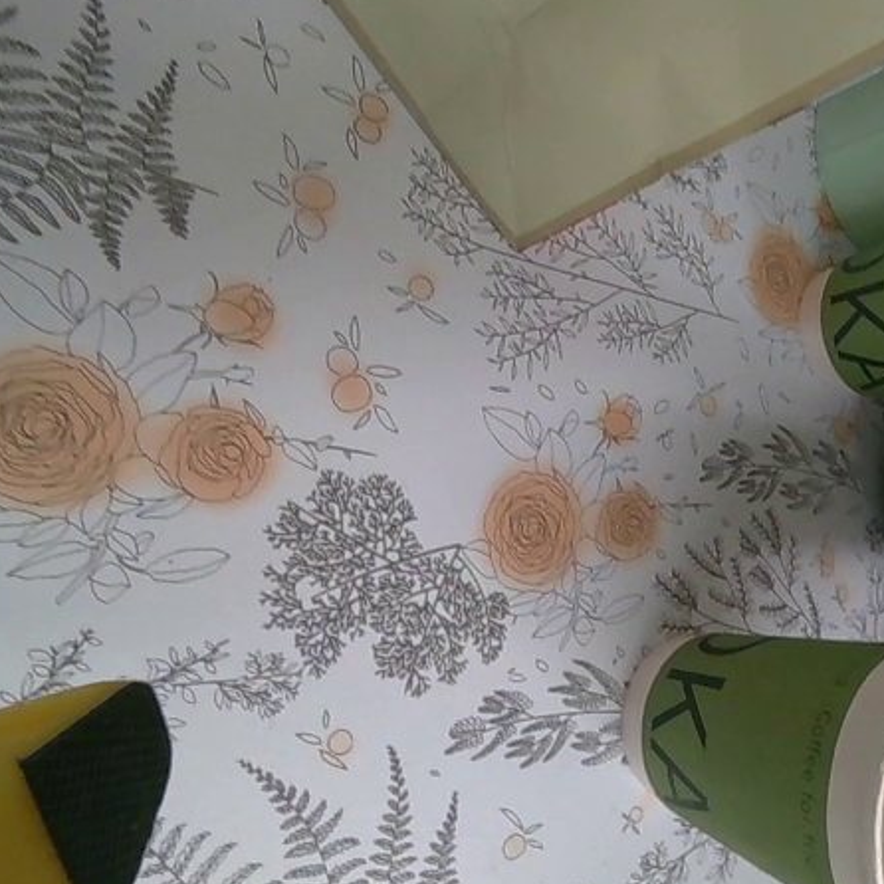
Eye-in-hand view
In this photo, is the gripper on the left or the right side of the paper bag near column 676, row 54?
(A) left (B) right

A

In the image, which vertical direction moves the gripper toward the paper bag near column 676, row 54?
(A) down (B) up

B

